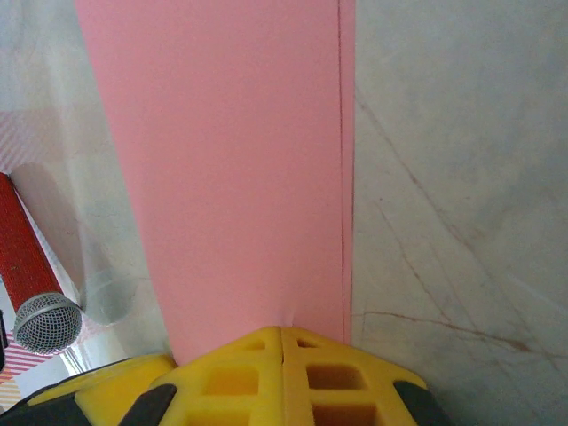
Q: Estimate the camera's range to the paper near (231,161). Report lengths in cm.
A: Around 7.9 centimetres
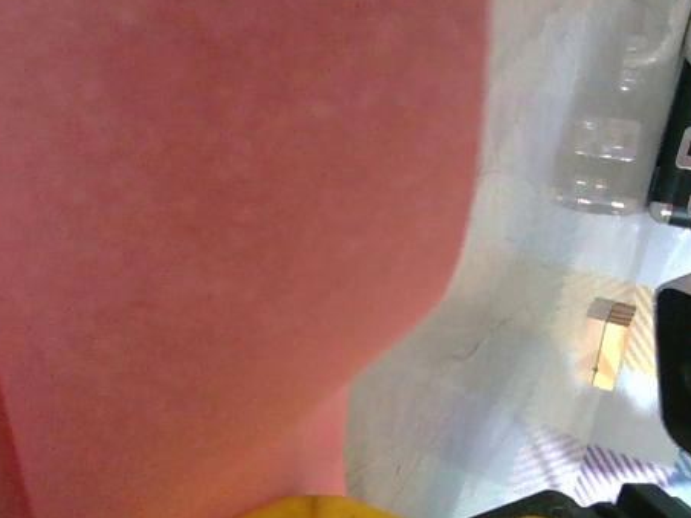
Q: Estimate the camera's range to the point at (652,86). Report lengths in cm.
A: Around 32.6 centimetres
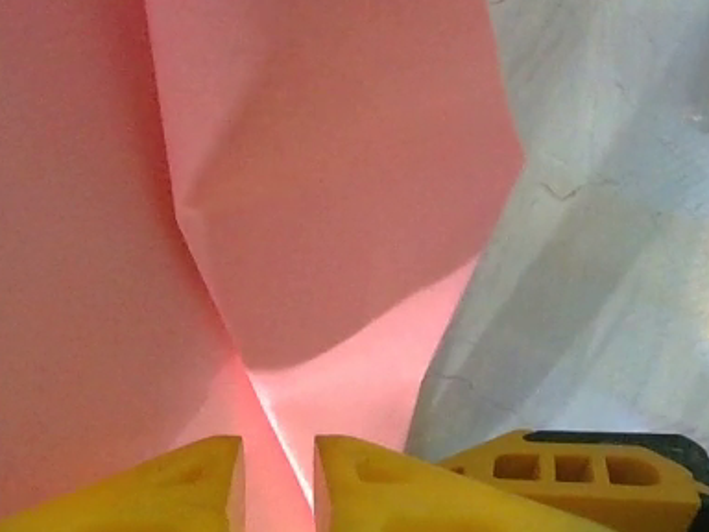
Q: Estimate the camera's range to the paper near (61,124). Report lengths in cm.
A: Around 7.4 centimetres
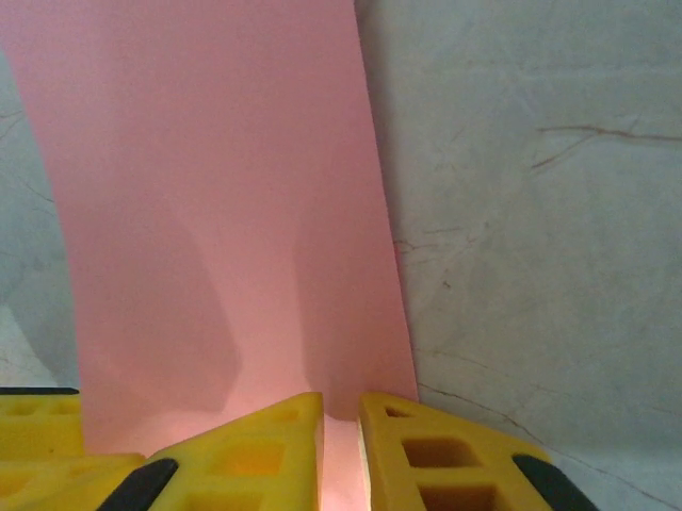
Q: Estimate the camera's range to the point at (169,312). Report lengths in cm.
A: Around 11.1 centimetres
